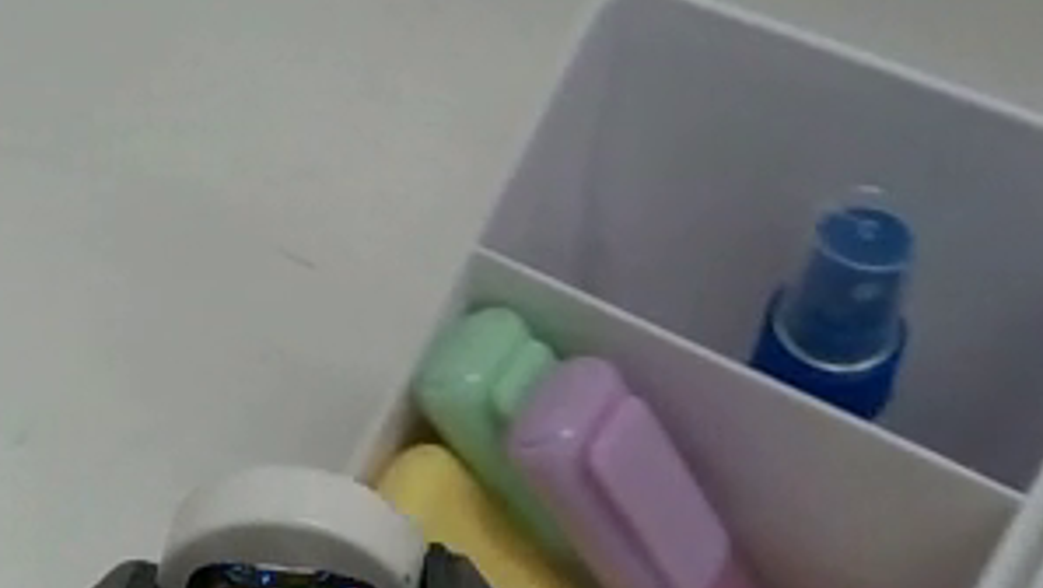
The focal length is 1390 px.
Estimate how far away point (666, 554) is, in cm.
22.5
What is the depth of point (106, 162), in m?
0.40
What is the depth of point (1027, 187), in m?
0.21
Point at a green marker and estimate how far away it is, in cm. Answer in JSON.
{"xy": [474, 383], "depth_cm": 22.5}
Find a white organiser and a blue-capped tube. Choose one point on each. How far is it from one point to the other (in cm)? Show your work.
White organiser: pixel (656, 141), depth ≈ 24.5 cm
Blue-capped tube: pixel (841, 288), depth ≈ 19.9 cm
Offset in the image plane ≈ 3.4 cm
Depth offset = 24.5 − 19.9 = 4.6 cm
Straight-line distance = √(offset in the image plane² + depth offset²) = √(3.4² + 4.6²) = 5.7 cm
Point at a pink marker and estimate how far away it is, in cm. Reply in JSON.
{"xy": [673, 579], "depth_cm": 22.8}
